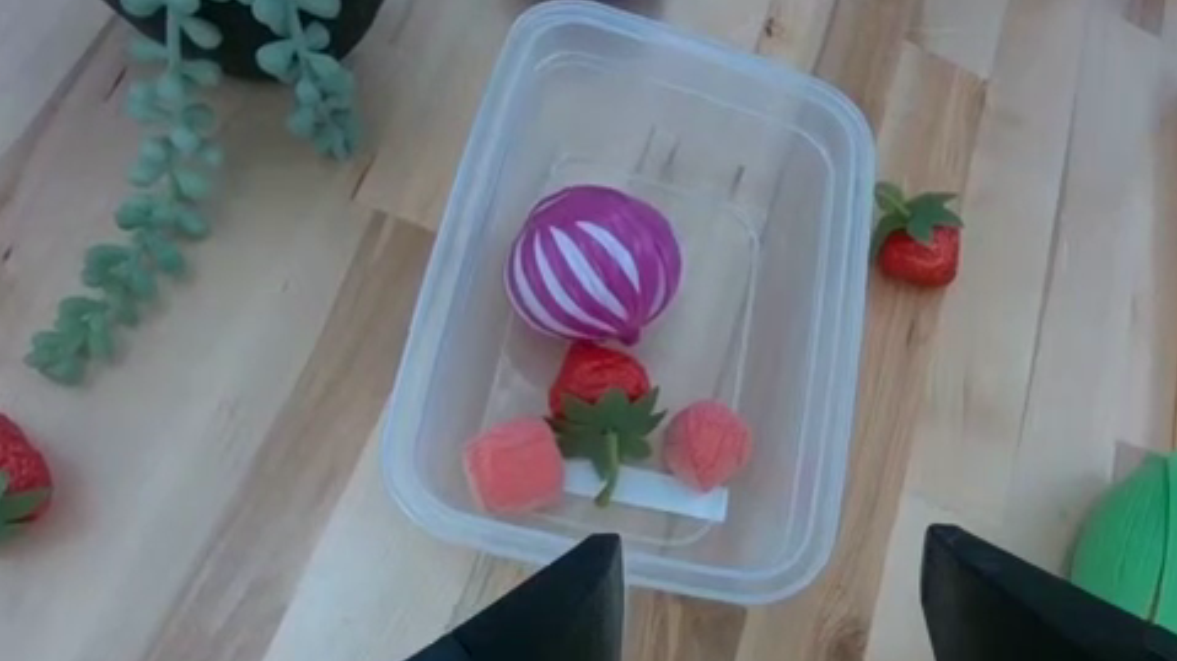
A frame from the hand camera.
To grasp the striped purple ball, what opening width is needed?
A) 7.8 cm
B) 2.9 cm
C) 4.8 cm
D) 12.7 cm

C

